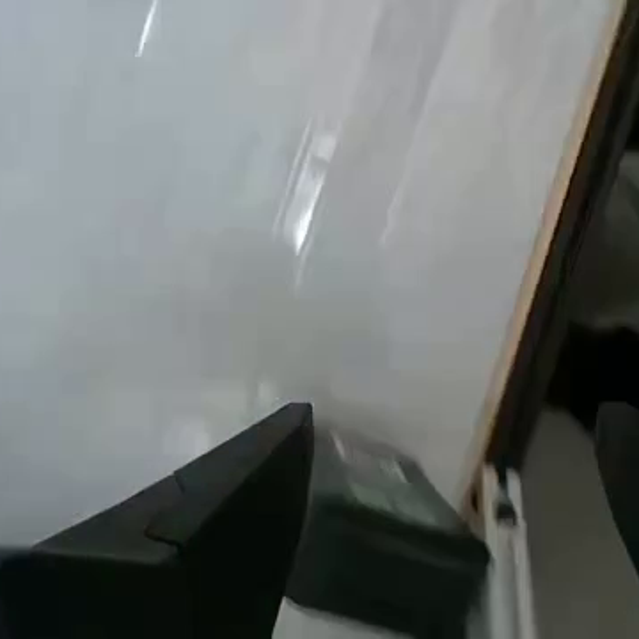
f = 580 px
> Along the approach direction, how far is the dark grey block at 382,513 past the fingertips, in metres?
Approx. 0.04 metres.
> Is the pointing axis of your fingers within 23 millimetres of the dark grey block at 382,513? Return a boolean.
False
